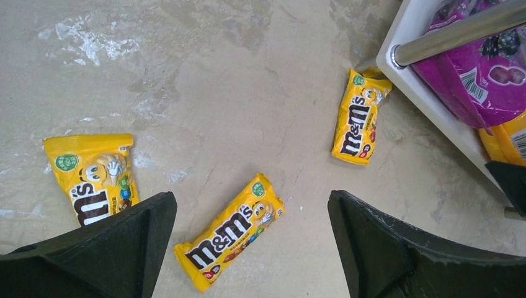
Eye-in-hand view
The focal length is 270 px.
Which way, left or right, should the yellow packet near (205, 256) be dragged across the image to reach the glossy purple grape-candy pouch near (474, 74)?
right
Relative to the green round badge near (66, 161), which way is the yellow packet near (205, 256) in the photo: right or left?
right
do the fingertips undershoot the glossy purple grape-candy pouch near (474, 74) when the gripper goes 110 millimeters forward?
yes
